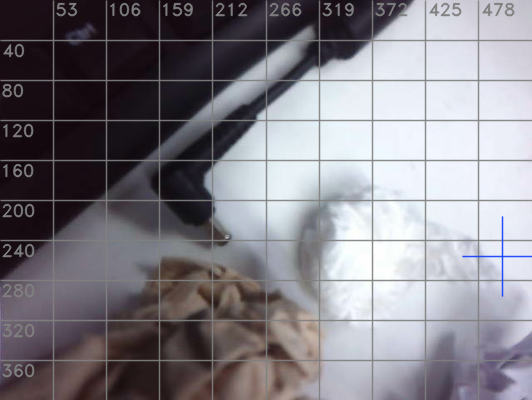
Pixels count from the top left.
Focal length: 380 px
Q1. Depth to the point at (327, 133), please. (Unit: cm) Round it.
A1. 12 cm

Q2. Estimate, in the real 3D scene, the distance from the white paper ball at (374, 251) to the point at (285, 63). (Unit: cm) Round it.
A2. 7 cm

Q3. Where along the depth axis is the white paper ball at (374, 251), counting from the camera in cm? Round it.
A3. 11 cm

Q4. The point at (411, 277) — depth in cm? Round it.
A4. 11 cm

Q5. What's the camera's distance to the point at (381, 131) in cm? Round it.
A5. 13 cm

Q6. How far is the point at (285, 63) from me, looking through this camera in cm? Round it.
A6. 12 cm

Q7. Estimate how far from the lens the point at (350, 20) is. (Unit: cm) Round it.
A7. 12 cm

